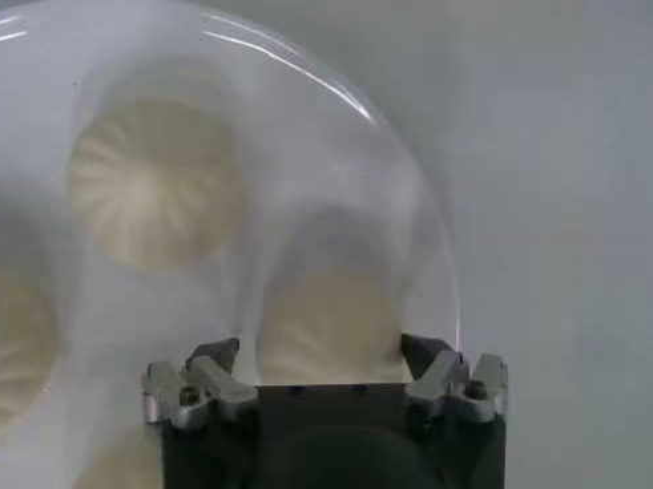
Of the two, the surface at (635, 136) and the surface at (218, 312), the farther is the surface at (635, 136).
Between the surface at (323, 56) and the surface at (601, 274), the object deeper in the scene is the surface at (601, 274).
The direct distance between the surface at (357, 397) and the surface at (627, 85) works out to 306 millimetres.
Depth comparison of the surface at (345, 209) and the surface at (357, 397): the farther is the surface at (345, 209).
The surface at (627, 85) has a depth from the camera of 318 millimetres.
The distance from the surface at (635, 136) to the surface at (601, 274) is 102 millimetres.
